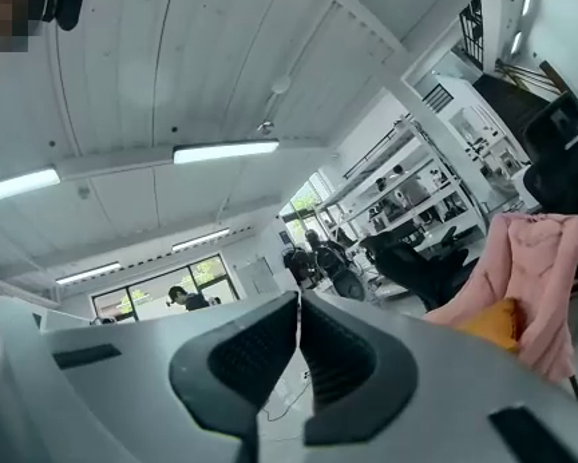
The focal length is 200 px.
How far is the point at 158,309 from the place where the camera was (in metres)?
4.537

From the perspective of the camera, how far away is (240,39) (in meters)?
1.218

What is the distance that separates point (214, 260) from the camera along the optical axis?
5564mm

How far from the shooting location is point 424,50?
170.0 cm

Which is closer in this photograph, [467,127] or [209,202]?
[209,202]

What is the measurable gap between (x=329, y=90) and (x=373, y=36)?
3.004 ft

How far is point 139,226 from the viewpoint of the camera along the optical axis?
10.047ft

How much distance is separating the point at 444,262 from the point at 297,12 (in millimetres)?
2565

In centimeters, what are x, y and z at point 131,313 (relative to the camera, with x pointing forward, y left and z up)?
(423.8, 376.1, -210.1)

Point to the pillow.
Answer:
[497, 324]

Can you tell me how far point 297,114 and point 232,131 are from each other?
958mm

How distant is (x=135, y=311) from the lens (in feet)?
14.087

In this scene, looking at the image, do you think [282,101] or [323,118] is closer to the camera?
[282,101]

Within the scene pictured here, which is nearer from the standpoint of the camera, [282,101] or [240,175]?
[282,101]

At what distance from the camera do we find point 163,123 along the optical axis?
1.651m

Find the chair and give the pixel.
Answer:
(534, 262)

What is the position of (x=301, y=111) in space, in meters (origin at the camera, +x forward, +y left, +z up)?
(2.500, -0.162, 1.652)

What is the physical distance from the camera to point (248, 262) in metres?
5.538

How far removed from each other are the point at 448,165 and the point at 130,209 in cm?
438.4
